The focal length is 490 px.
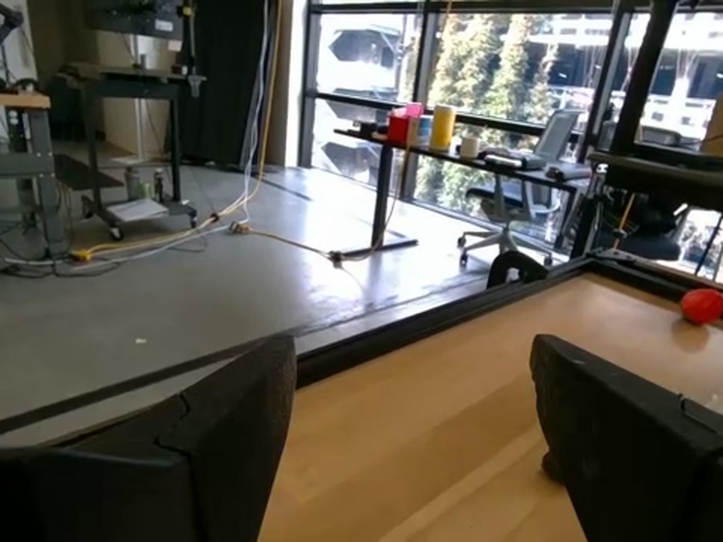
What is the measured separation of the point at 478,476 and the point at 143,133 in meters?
4.211

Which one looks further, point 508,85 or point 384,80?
point 384,80

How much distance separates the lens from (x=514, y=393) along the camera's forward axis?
0.436 m

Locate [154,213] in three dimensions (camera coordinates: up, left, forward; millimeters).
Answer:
(351, 1254, 2975)

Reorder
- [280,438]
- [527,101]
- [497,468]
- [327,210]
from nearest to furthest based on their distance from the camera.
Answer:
[280,438], [497,468], [527,101], [327,210]

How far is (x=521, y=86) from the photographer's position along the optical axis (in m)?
3.344

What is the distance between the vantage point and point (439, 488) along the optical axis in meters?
0.321

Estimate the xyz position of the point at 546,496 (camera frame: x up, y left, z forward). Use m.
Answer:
(-0.152, -0.125, 0.323)

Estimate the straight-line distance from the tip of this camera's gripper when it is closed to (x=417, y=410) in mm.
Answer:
306

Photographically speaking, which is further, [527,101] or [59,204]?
[527,101]

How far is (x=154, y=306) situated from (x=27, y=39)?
2631mm

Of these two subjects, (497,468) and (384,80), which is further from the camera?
(384,80)

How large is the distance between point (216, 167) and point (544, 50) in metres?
3.012

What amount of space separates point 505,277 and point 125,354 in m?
1.594

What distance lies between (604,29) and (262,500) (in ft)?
11.749

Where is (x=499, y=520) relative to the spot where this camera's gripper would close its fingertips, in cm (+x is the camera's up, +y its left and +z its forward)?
(-13.6, -7.4, 19.1)

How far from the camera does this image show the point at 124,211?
2.921 m

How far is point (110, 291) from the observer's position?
7.546 ft

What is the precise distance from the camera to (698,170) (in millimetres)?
1011

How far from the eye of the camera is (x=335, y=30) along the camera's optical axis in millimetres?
4326

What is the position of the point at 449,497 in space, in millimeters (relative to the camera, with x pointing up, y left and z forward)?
(-148, -58, 315)

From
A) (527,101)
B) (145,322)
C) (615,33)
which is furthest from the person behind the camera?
(527,101)

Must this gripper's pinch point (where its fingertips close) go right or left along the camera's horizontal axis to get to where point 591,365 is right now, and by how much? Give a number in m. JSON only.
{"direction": "right", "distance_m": 0.029}

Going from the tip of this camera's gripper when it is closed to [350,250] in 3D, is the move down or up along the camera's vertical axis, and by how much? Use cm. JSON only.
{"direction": "up", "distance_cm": 14.6}

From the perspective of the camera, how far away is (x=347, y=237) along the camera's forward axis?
3.240 m

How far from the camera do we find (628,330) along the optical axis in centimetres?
59.4

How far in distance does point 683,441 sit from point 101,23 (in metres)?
3.000
